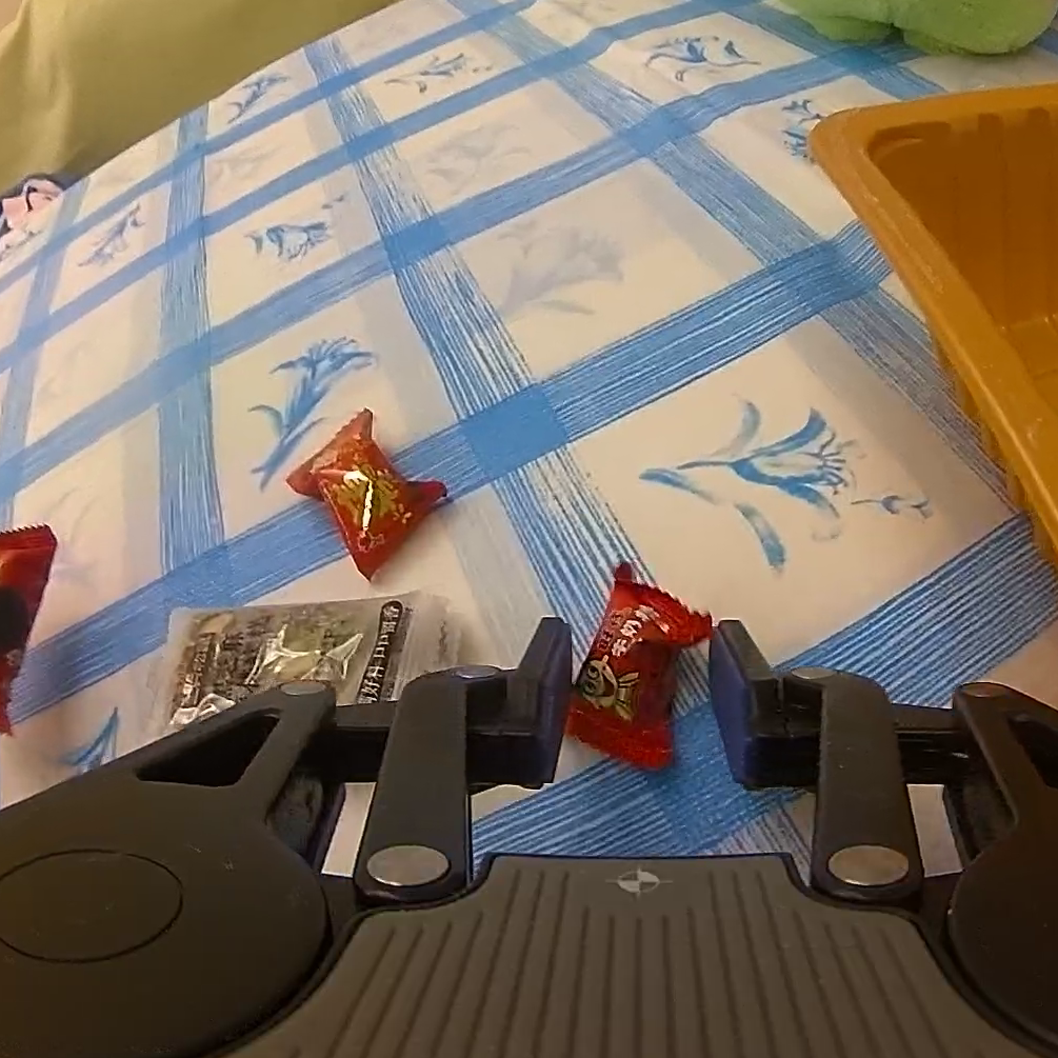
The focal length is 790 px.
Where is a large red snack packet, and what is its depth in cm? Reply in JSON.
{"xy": [624, 689], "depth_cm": 16.2}
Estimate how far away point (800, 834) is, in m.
0.149
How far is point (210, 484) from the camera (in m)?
0.245
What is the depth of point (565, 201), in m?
0.306
